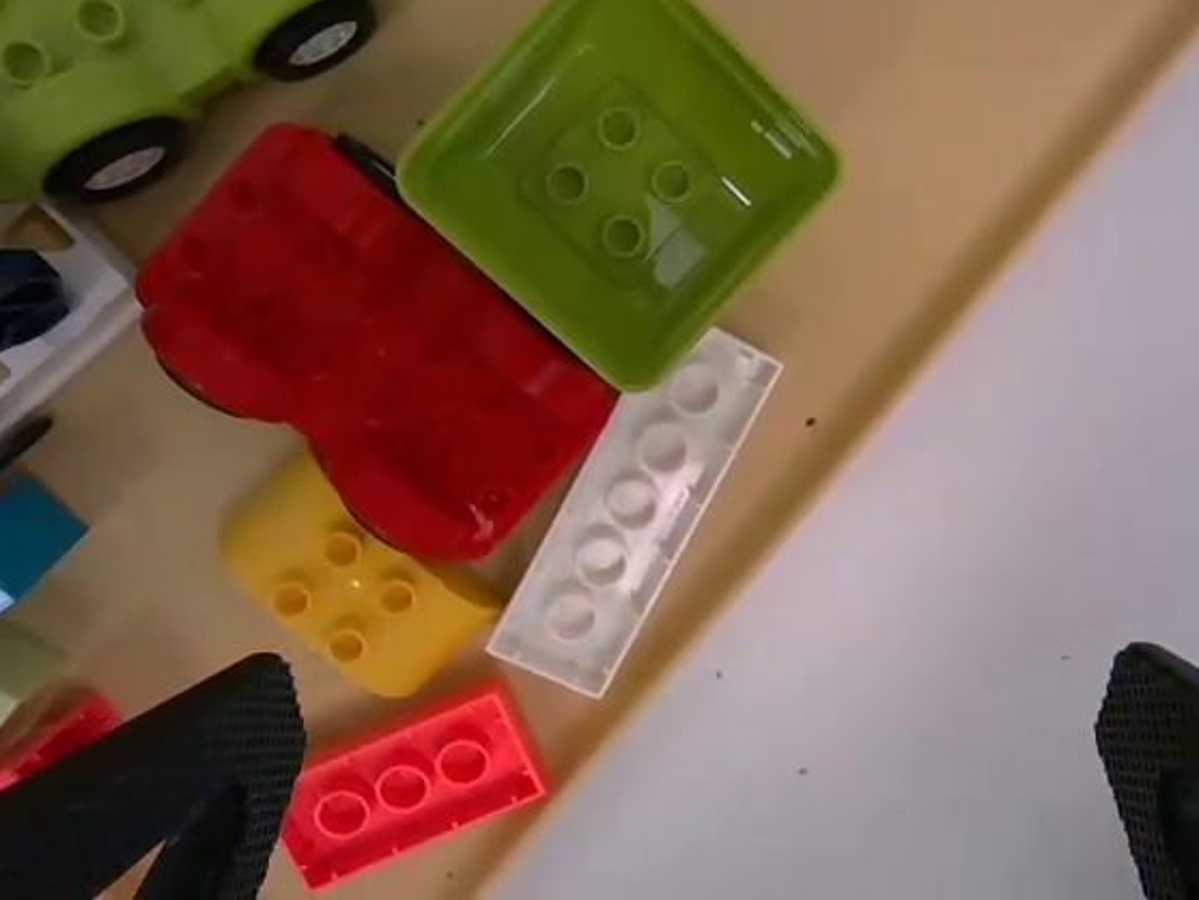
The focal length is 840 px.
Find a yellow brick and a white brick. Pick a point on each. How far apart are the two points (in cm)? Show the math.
Yellow brick: pixel (349, 586), depth ≈ 19.1 cm
White brick: pixel (633, 513), depth ≈ 20.6 cm
Gap across the image ≈ 6.5 cm
Depth gap = 20.6 − 19.1 = 1.5 cm
Total distance = √(gap across the image² + depth gap²) = √(6.5² + 1.5²) = 6.7 cm
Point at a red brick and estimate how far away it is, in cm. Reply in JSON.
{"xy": [416, 784], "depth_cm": 21.2}
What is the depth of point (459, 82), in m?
0.197
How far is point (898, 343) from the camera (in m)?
0.221
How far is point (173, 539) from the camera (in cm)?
20.7
